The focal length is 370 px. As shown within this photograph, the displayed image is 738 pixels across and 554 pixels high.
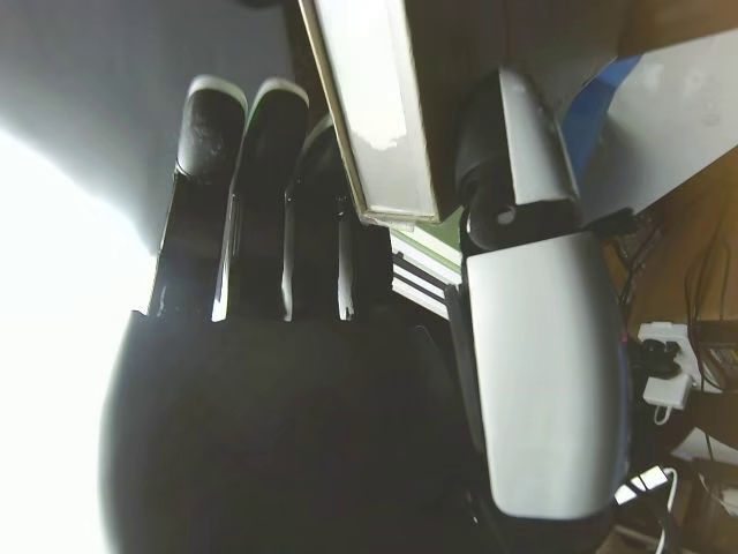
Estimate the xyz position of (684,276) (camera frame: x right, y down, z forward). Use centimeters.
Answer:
(60.7, -4.1, 67.8)

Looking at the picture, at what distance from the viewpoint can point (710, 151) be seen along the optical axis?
13.81 inches

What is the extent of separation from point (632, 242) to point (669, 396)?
357mm

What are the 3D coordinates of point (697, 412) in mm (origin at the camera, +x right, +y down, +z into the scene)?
(681, 239, 724)

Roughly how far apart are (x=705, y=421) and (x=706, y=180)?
0.495 m

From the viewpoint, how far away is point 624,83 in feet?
1.129

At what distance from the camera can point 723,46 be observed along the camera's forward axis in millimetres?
287

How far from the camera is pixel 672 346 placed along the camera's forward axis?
672 millimetres

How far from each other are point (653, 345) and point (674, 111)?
1.702 ft

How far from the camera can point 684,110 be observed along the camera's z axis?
33.6 centimetres

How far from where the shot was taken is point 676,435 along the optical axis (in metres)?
0.787

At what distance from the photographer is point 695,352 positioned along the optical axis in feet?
2.101

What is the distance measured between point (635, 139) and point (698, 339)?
459 millimetres

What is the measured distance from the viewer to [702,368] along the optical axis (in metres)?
0.655

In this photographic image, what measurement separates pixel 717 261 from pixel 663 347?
0.183 m

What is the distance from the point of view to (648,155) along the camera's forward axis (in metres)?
0.388

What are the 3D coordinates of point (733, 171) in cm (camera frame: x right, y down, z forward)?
(69.6, -24.1, 65.4)
